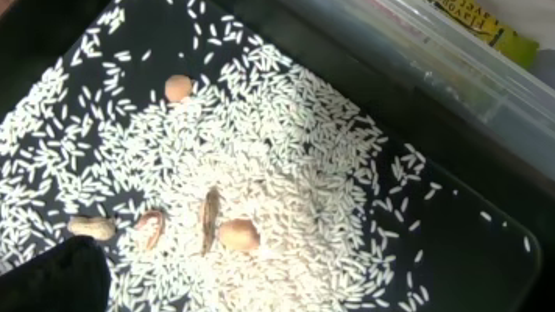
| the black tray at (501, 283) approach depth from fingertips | 10.0 centimetres. |
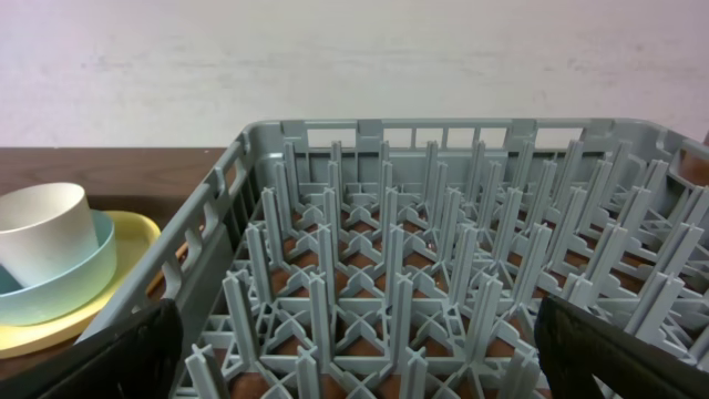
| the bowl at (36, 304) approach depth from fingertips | 14.6 centimetres. |
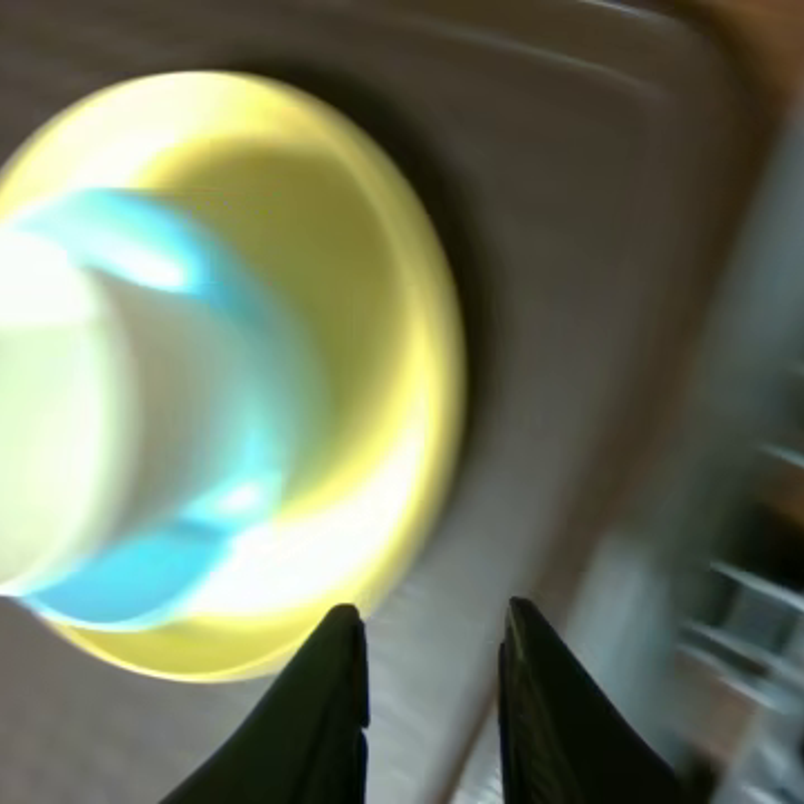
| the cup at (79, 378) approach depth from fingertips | 6.3 centimetres. |
